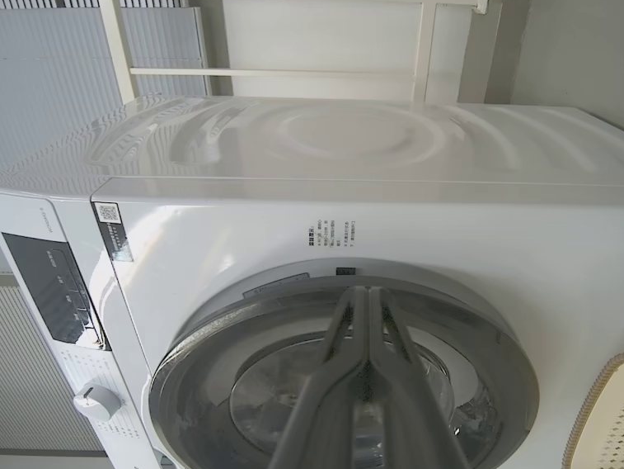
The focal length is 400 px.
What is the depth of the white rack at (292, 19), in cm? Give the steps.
True span ≈ 72.8 cm
Edges: (102, 19), (434, 19)
Span in the image = 434 − 102 = 332 px
Distance from the camera = focal length × true span / span in the image = 400 × 72.8 / 332 = 87.7 cm
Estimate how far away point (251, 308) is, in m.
0.368
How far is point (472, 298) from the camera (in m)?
0.389
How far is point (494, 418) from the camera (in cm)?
44.9
